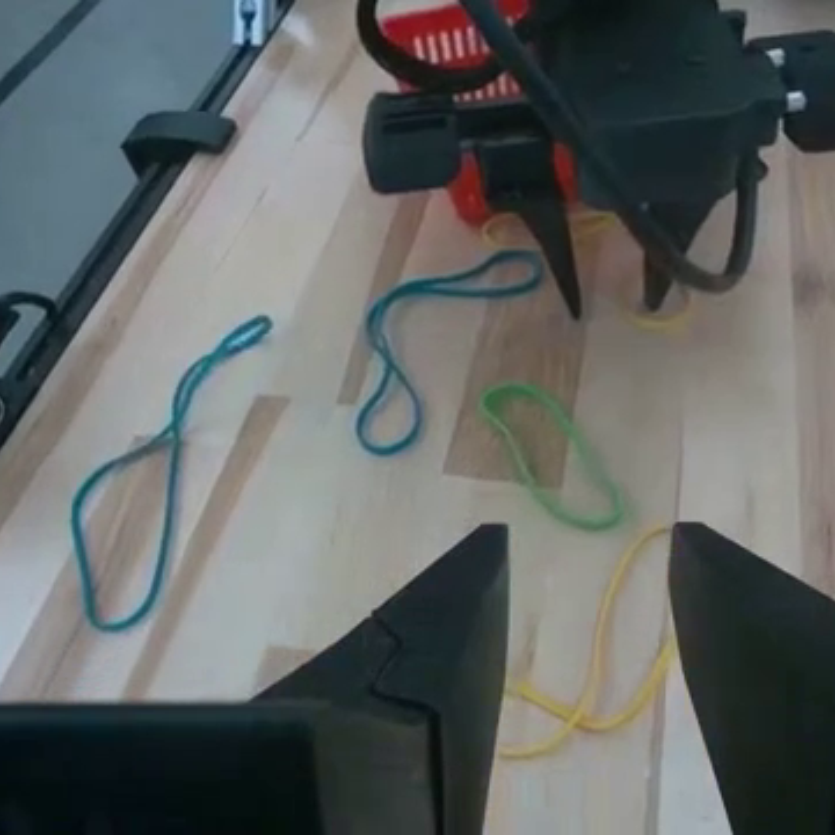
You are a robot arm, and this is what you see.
Operator: Figure out the distance from the fingertips to the red basket located at (458, 47).
A. 3 inches B. 14 inches C. 9 inches D. 5 inches
Robot: B
